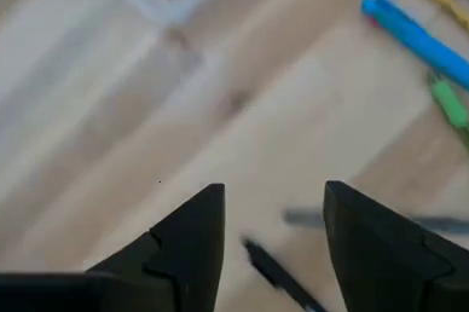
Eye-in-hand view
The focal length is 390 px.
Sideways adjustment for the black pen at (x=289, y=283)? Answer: 2.4 centimeters right
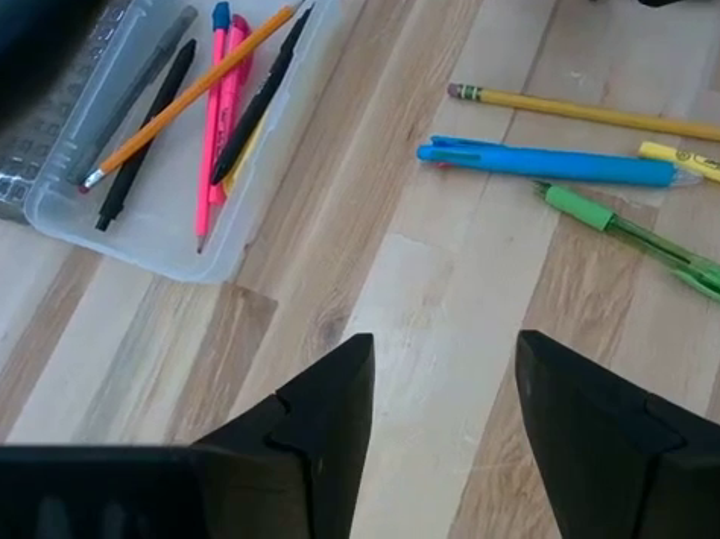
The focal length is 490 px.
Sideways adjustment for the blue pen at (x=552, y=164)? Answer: 6.8 centimeters right
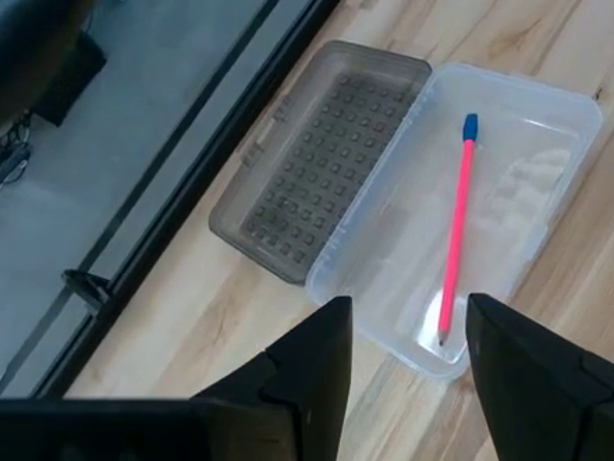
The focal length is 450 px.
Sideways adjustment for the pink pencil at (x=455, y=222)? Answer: 5.2 centimeters right
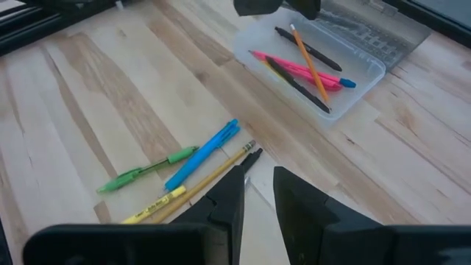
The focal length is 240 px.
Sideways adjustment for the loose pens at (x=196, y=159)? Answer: 6.3 centimeters left
